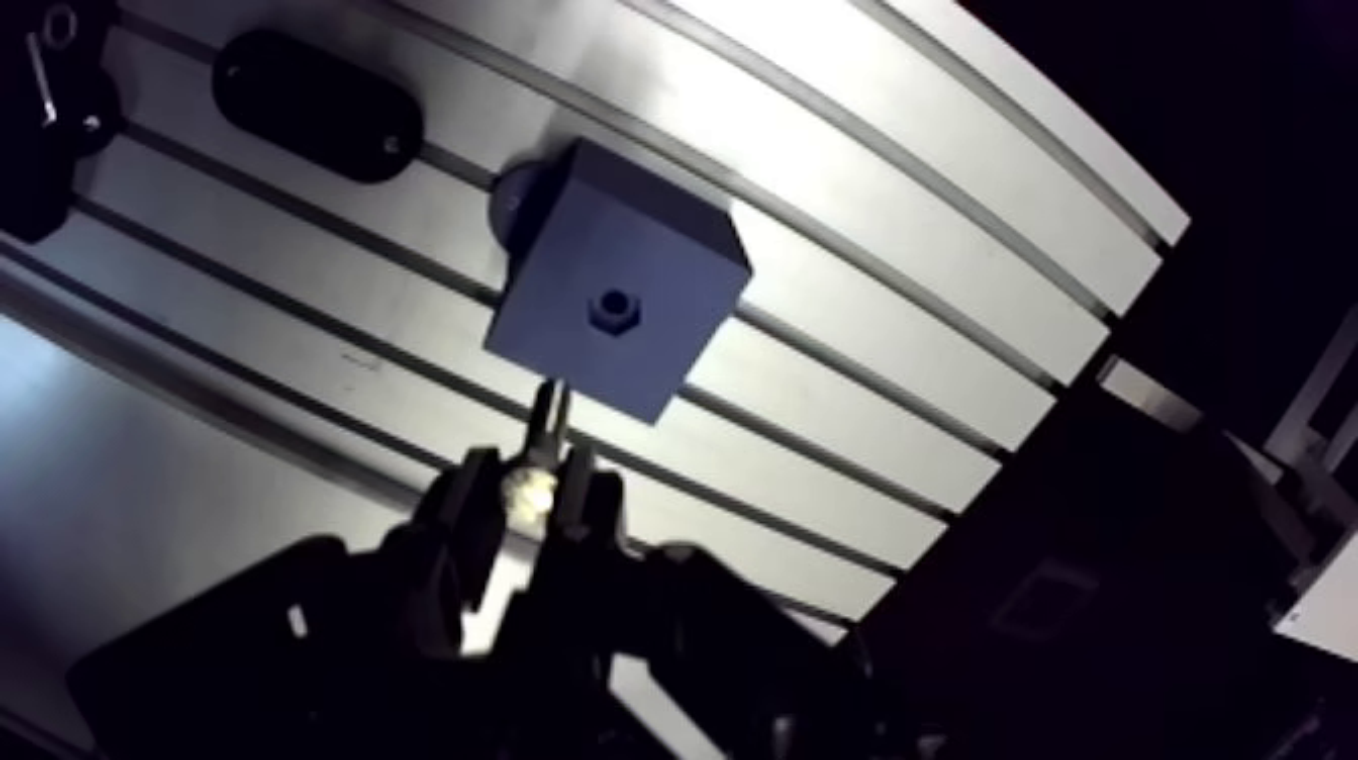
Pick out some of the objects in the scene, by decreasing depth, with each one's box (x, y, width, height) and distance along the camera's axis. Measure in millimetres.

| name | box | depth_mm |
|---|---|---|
| black oval plate | [212, 30, 210, 154] | 283 |
| blue-gray box | [485, 139, 267, 283] | 271 |

